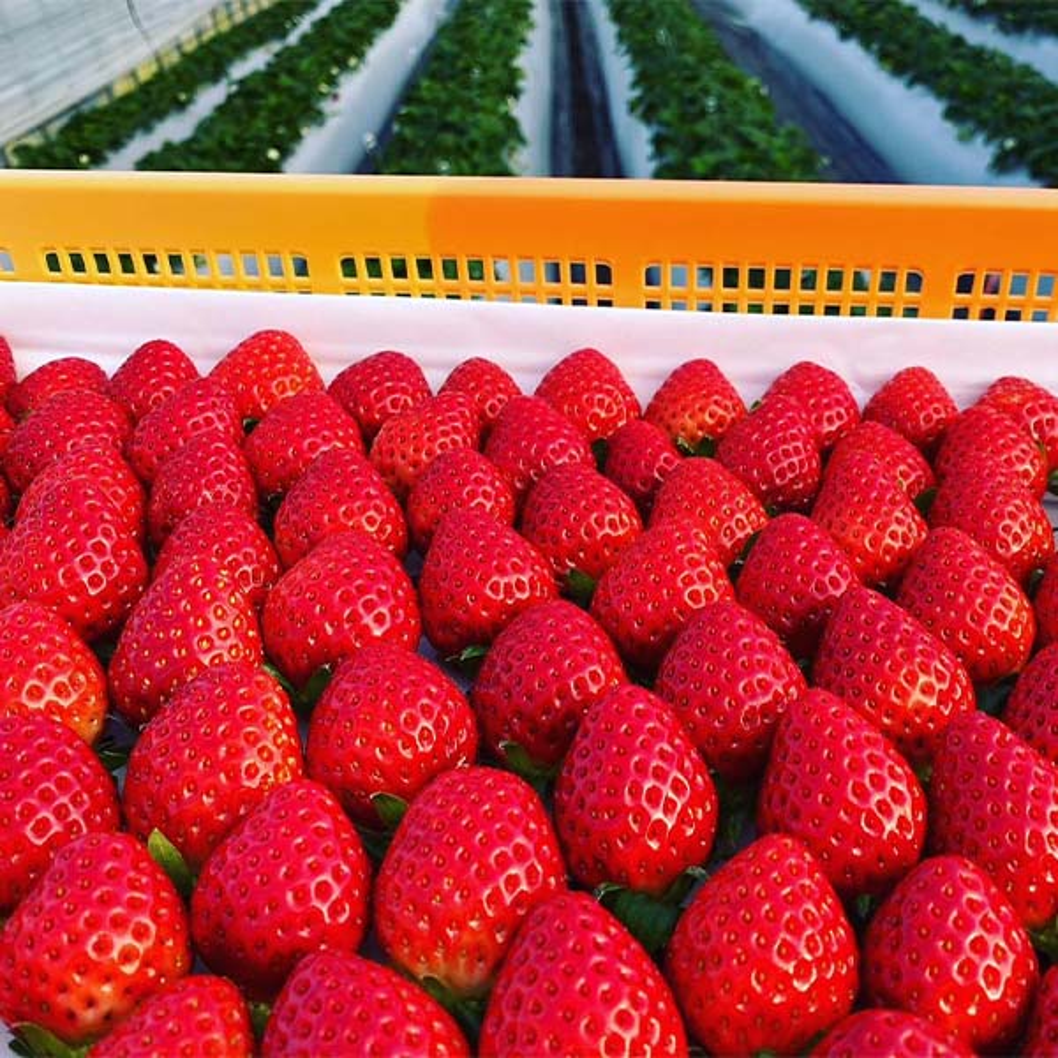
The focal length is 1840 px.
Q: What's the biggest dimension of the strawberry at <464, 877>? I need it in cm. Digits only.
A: 4.1
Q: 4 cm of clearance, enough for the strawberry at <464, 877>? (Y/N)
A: Y
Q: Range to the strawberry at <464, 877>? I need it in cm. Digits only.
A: 33.3
